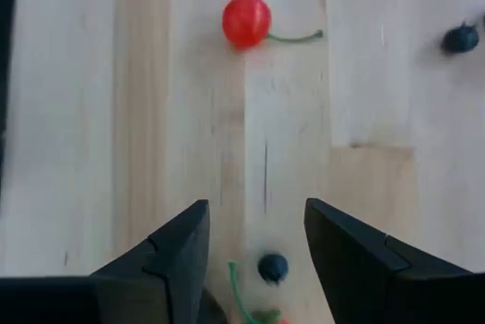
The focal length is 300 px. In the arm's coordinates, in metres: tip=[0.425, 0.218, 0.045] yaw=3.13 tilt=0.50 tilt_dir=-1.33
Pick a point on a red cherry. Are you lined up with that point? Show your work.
Red cherry: at (246, 21)
Where the gripper would land: (268, 212)
Error right in the picture ≈ -0.009 m
Error up in the picture ≈ 0.095 m
Picture right, in the arm's axes = (cos(yaw), sin(yaw)) = (cos(3.13), sin(3.13)) = (-1.000, 0.012)
Picture up, in the arm's axes = (-sin(yaw), cos(yaw)) = (-0.012, -1.000)
Move = error right × picture right + error up × picture up = -0.009 × (-1.000, 0.012) + 0.095 × (-0.012, -1.000) = (0.008, -0.095) m
Target = tip + move = (0.425, 0.218) + (0.008, -0.095) = (0.433, 0.123) m
Distance to move = √(0.008² + (-0.095)²) = 0.095 m
Lined up (within 0.02 m)? 0.095 ≥ 0.02, so no
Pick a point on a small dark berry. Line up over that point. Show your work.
Small dark berry: at (273, 268)
Where the gripper would land: (268, 212)
Error right in the picture ≈ 0.003 m
Error up in the picture ≈ -0.027 m
Picture right, in the arm's axes = (cos(yaw), sin(yaw)) = (cos(3.13), sin(3.13)) = (-1.000, 0.012)
Picture up, in the arm's axes = (-sin(yaw), cos(yaw)) = (-0.012, -1.000)
Move = error right × picture right + error up × picture up = 0.003 × (-1.000, 0.012) + (-0.027) × (-0.012, -1.000) = (-0.003, 0.027) m
Target = tip + move = (0.425, 0.218) + (-0.003, 0.027) = (0.422, 0.245) m
Distance to move = √((-0.003)² + 0.027²) = 0.027 m
Lined up to begin with (within 0.02 m)? 0.027 ≥ 0.02, so no
